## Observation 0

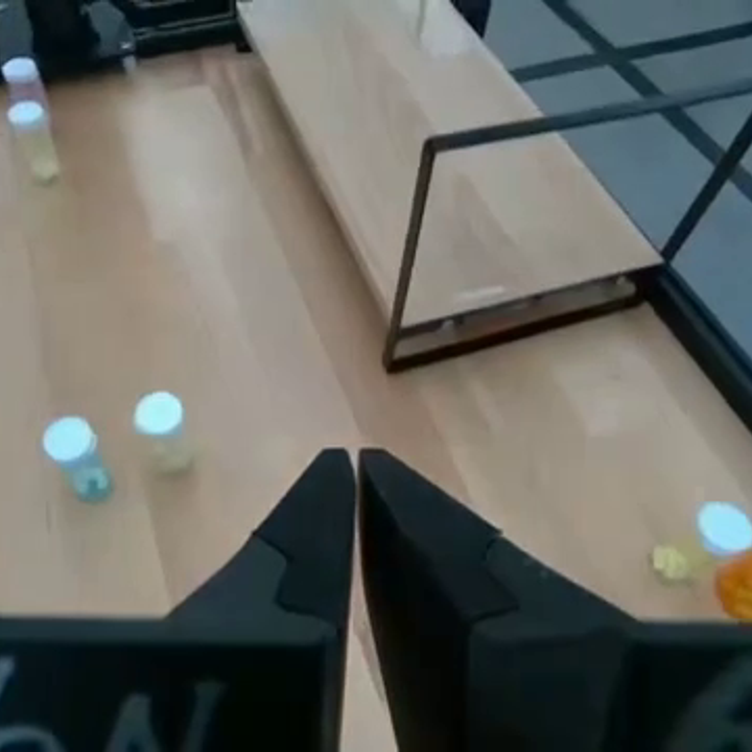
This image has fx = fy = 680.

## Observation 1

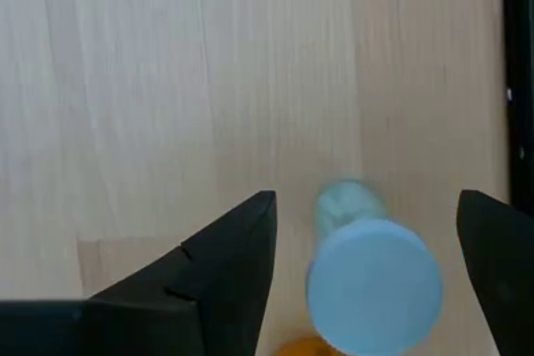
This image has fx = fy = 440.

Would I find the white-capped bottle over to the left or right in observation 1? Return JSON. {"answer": "right"}
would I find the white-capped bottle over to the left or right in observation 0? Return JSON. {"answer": "left"}
